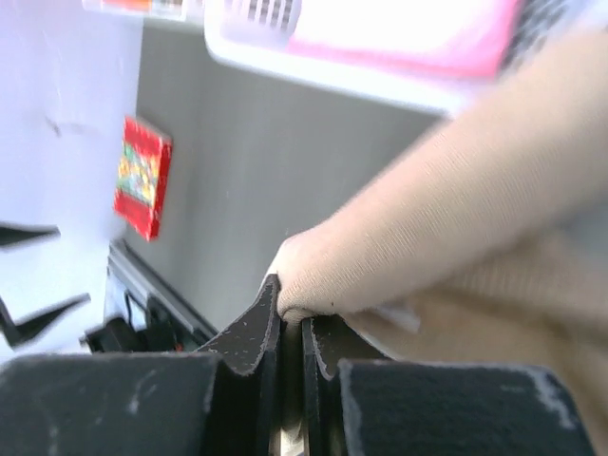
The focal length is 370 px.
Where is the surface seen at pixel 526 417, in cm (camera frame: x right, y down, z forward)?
(1.9, 1.6, 3.1)

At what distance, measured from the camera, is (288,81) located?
0.46m

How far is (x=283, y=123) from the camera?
469 mm

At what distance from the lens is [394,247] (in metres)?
0.11

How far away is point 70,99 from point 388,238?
78.5 cm

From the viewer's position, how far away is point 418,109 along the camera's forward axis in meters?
0.35

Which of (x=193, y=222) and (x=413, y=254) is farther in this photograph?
(x=193, y=222)

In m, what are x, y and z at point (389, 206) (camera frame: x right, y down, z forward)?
(0.027, -0.008, 0.118)

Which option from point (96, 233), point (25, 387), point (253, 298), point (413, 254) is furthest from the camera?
point (96, 233)

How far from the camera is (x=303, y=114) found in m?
0.45

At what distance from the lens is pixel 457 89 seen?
9.44 inches

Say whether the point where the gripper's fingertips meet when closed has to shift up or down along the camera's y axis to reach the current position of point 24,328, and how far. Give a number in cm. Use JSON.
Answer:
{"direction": "down", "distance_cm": 7.7}

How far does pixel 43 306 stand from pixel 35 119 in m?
0.42

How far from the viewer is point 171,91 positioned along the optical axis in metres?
0.63

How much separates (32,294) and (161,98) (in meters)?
0.52

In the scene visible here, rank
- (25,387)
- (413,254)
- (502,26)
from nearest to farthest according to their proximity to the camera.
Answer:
(25,387), (413,254), (502,26)

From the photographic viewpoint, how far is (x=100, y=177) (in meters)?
0.79

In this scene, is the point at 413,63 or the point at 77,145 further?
the point at 77,145

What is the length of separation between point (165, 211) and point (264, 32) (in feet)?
1.32

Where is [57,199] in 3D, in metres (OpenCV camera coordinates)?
(-0.505, -0.064, 0.755)

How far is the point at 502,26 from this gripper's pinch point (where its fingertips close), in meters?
0.26

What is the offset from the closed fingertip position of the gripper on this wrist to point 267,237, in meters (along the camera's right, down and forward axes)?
(-0.046, -0.011, 0.364)

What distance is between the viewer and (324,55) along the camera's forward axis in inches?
14.09

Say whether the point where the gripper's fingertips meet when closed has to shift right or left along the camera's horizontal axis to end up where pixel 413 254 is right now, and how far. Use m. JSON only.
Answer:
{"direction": "right", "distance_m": 0.038}

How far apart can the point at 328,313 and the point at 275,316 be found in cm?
1.4

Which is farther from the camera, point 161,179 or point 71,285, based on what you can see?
point 71,285

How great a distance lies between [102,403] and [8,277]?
3.060 feet
